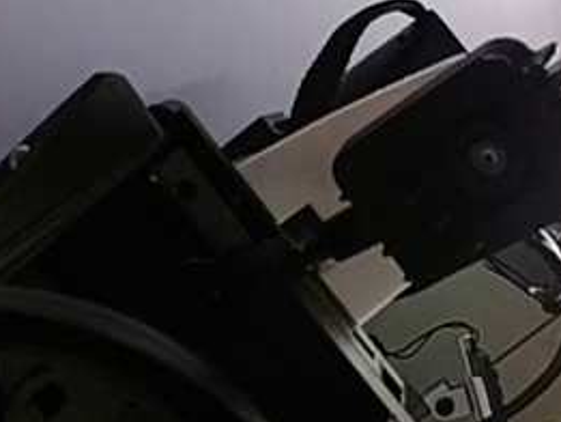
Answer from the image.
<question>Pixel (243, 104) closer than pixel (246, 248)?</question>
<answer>nope</answer>
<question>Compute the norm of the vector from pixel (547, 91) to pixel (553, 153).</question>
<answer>12 mm</answer>
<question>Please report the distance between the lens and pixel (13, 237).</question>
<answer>120 mm</answer>
